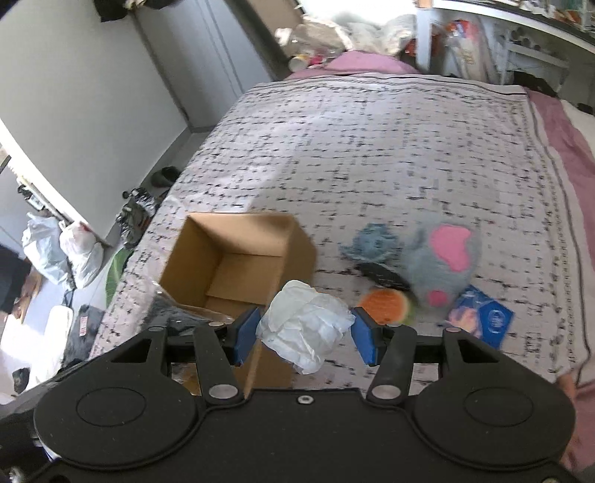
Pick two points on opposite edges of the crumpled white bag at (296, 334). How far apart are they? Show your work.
Real size ≈ 3.7 cm
Opposite edges: (279, 356), (327, 294)
Apparent size = √((327 − 279)² + (356 − 294)²) = 78 px
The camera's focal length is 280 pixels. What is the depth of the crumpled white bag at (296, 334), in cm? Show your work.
Distance from the camera = focal length × real size / apparent size = 280 × 3.7 / 78 = 13.3 cm
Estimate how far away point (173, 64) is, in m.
1.210
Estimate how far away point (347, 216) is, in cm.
37.7
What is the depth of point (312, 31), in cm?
72.2
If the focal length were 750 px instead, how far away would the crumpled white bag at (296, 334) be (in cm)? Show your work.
Distance from the camera = focal length × real size / apparent size = 750 × 3.7 / 78 = 35.6 cm
